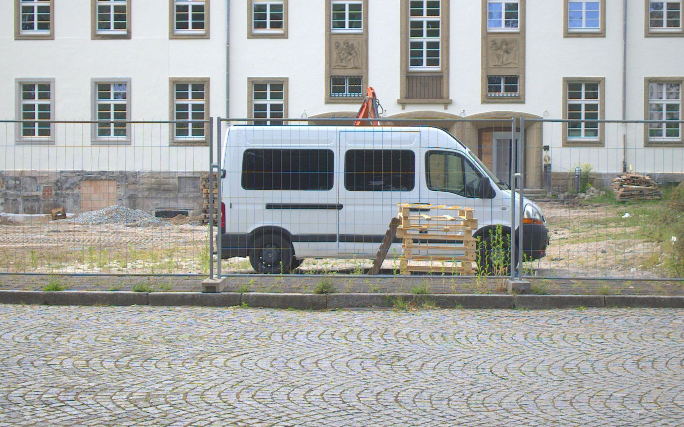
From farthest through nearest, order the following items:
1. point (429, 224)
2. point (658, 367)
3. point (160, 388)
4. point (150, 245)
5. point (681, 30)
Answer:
point (681, 30), point (150, 245), point (429, 224), point (658, 367), point (160, 388)

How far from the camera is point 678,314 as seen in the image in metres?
14.3

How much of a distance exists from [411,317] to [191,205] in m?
36.7

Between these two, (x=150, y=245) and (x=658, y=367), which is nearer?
(x=658, y=367)

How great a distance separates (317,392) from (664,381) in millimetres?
2543

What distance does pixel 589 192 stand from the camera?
154ft

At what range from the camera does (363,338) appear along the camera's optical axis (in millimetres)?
11505

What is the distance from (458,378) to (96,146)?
42181mm

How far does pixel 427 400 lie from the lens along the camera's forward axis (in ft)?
28.1

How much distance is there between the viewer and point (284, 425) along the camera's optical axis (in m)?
7.62

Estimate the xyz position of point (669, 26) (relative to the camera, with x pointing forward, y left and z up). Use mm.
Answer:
(48465, -12016, 6807)

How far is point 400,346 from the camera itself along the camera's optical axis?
36.0ft

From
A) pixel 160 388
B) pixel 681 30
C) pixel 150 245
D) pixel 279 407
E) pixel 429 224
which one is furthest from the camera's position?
pixel 681 30

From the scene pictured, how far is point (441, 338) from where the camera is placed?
11.7 m

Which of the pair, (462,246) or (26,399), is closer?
(26,399)

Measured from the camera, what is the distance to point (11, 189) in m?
50.5

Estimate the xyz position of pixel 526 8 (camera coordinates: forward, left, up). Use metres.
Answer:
(48.90, -6.82, 7.54)

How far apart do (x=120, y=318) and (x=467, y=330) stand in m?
3.55

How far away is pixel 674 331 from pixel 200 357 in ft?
15.1

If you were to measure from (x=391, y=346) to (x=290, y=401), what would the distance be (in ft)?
8.90

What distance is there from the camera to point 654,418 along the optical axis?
798 cm

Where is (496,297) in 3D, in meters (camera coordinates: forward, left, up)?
(15.04, -1.75, -0.94)

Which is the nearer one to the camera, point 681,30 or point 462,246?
point 462,246
